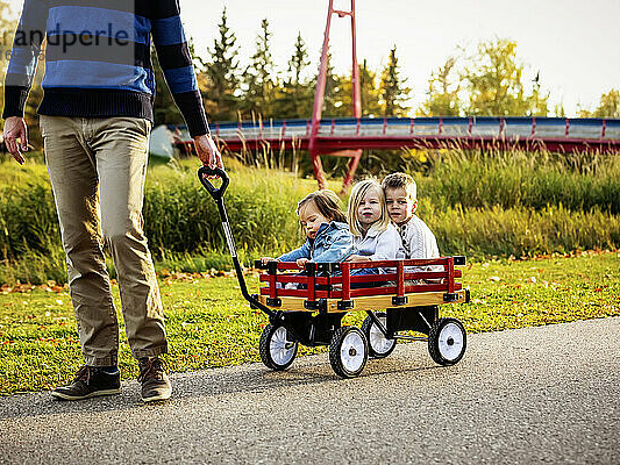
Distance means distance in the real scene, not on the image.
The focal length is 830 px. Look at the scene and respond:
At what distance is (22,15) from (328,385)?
2318mm

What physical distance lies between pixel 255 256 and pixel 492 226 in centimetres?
404

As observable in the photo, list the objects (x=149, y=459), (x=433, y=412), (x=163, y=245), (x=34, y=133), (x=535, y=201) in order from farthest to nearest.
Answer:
(x=34, y=133) → (x=535, y=201) → (x=163, y=245) → (x=433, y=412) → (x=149, y=459)

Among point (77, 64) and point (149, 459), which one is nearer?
point (149, 459)

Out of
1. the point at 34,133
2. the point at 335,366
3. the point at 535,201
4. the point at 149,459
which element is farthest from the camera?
the point at 34,133

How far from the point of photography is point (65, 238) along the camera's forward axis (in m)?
3.90

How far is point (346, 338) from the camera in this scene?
4.28m

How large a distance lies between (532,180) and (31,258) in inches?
328

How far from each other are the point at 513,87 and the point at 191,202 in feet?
118

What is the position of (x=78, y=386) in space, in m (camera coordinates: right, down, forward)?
(-1.08, 0.72, 3.87)

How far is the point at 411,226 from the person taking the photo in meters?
4.97

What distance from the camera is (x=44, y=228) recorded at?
11.0m

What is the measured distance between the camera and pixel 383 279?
14.6 feet

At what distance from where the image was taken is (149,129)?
3942mm

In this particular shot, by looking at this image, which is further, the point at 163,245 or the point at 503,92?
the point at 503,92

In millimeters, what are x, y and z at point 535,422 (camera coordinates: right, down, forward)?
(913, 770, 3361)

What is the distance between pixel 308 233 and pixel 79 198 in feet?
4.63

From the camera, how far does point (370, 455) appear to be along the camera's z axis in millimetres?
2957

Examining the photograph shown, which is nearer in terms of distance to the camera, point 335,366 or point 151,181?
point 335,366

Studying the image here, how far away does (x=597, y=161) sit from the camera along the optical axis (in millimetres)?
16090

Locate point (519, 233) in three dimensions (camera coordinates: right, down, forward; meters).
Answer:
(3.12, 0.01, 12.40)

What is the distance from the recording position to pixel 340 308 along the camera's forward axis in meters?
4.20

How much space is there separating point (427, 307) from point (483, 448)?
1766 mm
